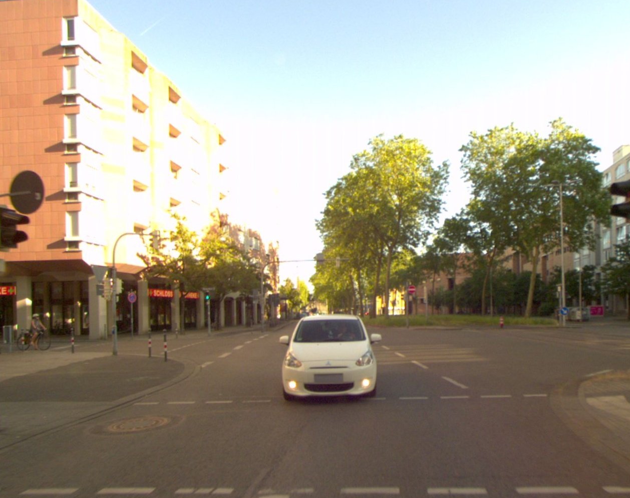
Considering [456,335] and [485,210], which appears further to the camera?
[485,210]

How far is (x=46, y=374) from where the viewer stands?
13805 millimetres

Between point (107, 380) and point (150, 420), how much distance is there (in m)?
5.22

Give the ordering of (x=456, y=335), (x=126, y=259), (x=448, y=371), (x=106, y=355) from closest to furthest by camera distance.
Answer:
(x=448, y=371) → (x=106, y=355) → (x=456, y=335) → (x=126, y=259)

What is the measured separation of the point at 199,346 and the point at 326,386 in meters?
16.4

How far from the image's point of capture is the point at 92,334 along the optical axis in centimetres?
3700

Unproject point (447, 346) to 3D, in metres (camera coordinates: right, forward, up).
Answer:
(5.56, 18.06, -4.03)

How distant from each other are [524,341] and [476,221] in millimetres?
34846

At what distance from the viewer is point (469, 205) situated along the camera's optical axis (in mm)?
54627

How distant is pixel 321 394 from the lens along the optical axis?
23.8 feet

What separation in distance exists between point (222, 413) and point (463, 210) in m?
53.8

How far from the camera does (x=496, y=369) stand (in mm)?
11091

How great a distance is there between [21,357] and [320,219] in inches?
1705

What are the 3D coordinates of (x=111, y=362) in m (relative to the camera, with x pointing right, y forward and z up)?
(-6.85, 16.08, -3.97)

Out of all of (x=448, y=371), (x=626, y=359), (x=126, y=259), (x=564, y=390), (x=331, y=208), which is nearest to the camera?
(x=564, y=390)

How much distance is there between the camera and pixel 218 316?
49802mm

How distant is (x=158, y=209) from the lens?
37157mm

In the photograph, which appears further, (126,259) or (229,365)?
(126,259)

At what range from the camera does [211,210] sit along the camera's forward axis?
47045 millimetres

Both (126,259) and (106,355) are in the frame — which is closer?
(106,355)

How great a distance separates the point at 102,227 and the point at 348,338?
86.3 ft

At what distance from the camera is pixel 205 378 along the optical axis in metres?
12.0

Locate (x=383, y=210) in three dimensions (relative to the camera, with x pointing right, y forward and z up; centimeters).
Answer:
(664, 4255, 337)
